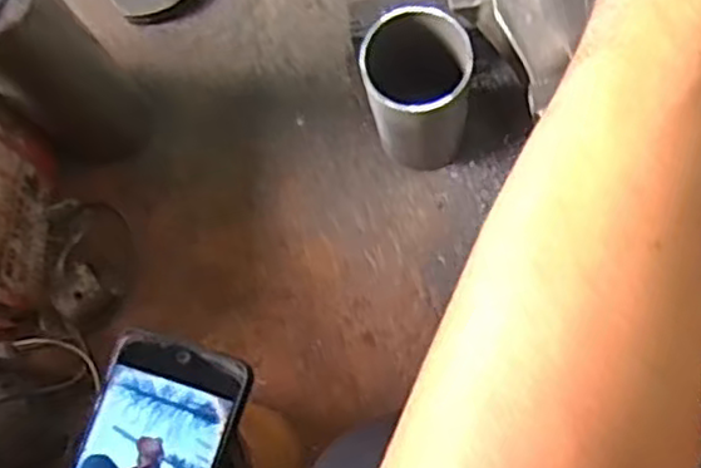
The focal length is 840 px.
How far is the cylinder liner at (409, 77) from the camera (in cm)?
64.1
